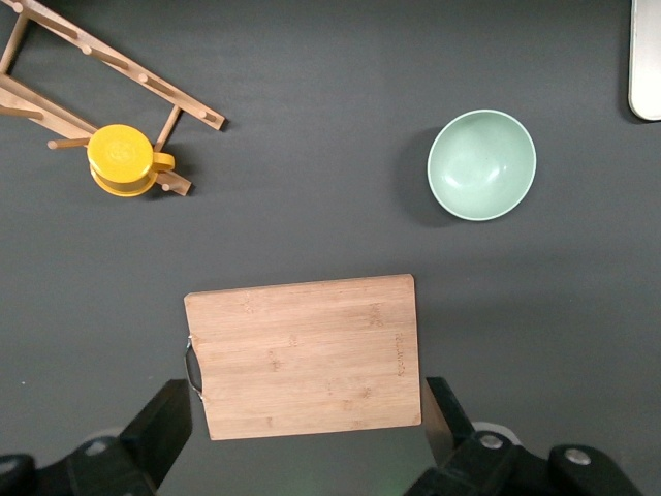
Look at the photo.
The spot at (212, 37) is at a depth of five hundred seventeen millimetres.
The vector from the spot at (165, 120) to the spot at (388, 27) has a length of three hundred nineteen millimetres.
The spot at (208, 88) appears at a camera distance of five hundred twenty-nine millimetres.
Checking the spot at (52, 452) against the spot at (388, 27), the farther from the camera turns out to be the spot at (52, 452).
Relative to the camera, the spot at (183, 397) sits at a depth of one hundred forty-five millimetres.
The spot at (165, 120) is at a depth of five hundred thirty-seven millimetres.
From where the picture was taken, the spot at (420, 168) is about five hundred forty-eight millimetres away.
